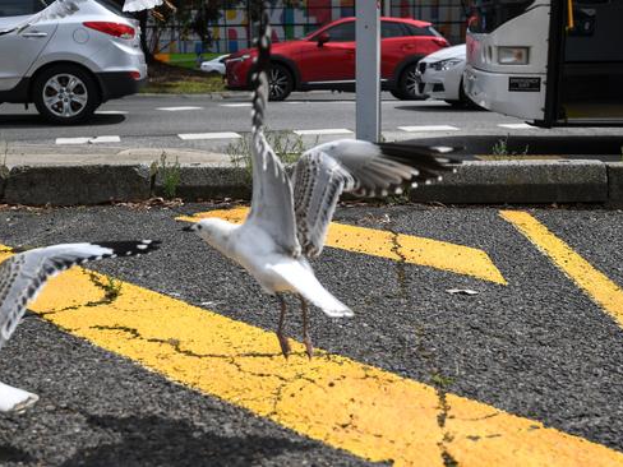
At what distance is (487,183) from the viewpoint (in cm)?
594

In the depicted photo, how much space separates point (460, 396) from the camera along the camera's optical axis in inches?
119

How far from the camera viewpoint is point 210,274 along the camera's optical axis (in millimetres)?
4432

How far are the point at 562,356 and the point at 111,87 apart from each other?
8.53 meters

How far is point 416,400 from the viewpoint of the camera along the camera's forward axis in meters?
2.99

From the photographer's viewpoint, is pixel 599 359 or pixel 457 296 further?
pixel 457 296

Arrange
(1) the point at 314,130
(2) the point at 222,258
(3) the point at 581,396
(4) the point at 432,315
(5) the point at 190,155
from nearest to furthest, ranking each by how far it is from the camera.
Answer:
(3) the point at 581,396 → (4) the point at 432,315 → (2) the point at 222,258 → (5) the point at 190,155 → (1) the point at 314,130

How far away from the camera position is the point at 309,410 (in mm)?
2918

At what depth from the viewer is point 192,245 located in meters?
4.95

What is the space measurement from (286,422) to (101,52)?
8692mm

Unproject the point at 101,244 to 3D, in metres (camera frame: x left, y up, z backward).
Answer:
(0.67, -0.03, -2.80)

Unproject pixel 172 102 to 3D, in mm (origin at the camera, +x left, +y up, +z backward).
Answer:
(2438, 2303, -15540)

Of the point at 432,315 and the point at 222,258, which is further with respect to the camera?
the point at 222,258

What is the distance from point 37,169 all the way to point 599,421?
4321 mm

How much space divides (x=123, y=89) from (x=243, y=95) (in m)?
6.31

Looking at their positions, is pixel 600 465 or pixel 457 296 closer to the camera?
pixel 600 465

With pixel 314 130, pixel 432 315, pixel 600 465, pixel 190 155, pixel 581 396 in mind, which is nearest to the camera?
pixel 600 465

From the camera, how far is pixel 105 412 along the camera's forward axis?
288cm

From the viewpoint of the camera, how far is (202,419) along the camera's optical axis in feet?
9.32

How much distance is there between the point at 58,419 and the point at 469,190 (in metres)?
3.75

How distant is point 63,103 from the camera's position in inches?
433

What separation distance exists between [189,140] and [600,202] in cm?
523

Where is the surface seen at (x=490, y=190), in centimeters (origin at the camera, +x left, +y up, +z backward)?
(-121, 29, -596)
